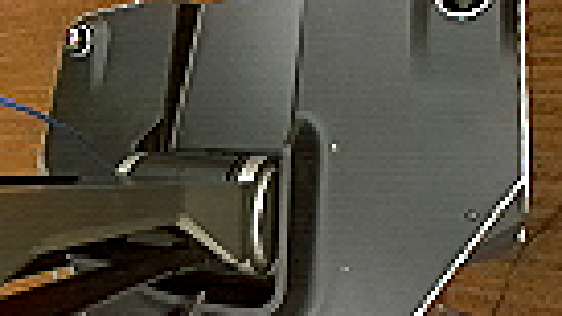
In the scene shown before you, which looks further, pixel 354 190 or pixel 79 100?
pixel 79 100

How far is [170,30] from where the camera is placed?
20.47 inches

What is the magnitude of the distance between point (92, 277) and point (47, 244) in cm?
6.2

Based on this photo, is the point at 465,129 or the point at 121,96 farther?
the point at 121,96

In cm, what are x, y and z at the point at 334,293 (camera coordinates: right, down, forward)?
(5.4, 13.9, 38.3)

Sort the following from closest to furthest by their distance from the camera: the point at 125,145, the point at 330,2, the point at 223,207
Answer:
the point at 223,207 → the point at 330,2 → the point at 125,145

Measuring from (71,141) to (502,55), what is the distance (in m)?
0.572

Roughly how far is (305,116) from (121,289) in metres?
0.264

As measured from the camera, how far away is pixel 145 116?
513mm

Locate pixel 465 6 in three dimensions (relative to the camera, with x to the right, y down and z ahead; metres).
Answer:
(0.188, -0.156, 0.388)

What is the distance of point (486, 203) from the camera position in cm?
36.0

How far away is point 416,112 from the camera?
0.392 metres

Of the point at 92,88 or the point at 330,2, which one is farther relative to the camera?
the point at 92,88

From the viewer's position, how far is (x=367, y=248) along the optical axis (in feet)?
1.253

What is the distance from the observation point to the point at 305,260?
0.391 meters

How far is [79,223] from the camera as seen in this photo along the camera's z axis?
0.185 metres

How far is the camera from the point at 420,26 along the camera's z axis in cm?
40.3

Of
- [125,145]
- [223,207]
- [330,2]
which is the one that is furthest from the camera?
[125,145]

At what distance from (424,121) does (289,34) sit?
0.211 metres

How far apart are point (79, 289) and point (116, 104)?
38.2 centimetres

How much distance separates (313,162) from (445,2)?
0.708ft

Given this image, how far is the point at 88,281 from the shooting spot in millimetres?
216

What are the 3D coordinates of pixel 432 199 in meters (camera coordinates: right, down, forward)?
(0.149, 0.040, 0.374)
